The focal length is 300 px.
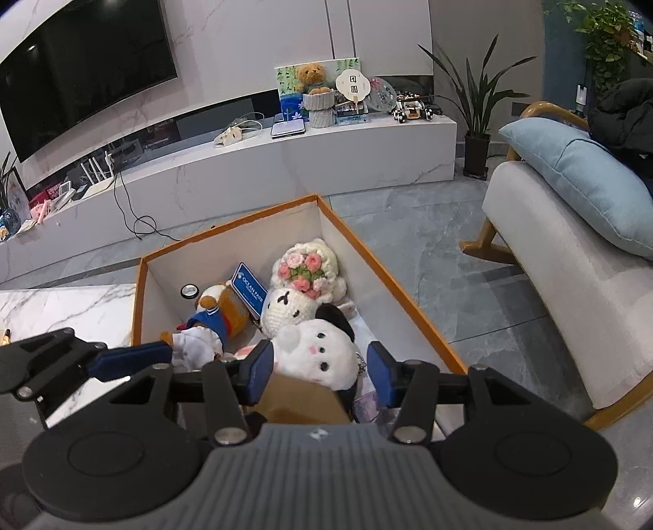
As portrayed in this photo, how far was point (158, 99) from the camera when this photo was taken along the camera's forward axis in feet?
3.880

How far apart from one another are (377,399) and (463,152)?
5.298 ft

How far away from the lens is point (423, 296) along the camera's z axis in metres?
0.893

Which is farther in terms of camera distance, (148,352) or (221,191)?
(221,191)

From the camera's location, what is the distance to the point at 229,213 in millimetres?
1394

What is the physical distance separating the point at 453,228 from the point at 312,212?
0.928m

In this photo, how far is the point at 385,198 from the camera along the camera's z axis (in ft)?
4.320

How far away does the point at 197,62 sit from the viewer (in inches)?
42.97

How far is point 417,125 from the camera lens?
1.186 meters

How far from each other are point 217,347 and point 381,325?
156 mm

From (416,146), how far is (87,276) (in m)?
1.750

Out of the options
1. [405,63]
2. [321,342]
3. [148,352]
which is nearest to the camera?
[148,352]

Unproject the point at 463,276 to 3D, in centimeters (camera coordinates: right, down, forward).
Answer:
(46.3, 0.6, 92.6)

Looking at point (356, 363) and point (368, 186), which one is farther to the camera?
point (368, 186)

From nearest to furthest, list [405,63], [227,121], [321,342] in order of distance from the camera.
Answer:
[321,342], [405,63], [227,121]

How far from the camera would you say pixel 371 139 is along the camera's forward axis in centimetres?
122.0

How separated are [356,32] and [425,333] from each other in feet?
4.790

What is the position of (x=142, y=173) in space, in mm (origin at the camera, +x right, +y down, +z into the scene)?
(-880, -498, 1251)

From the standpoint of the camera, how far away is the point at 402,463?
1.77 inches

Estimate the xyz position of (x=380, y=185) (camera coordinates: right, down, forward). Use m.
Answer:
(0.272, -0.419, 1.375)

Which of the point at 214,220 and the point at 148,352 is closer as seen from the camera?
the point at 148,352

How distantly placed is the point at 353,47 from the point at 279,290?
1362mm

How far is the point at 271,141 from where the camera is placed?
3.928ft
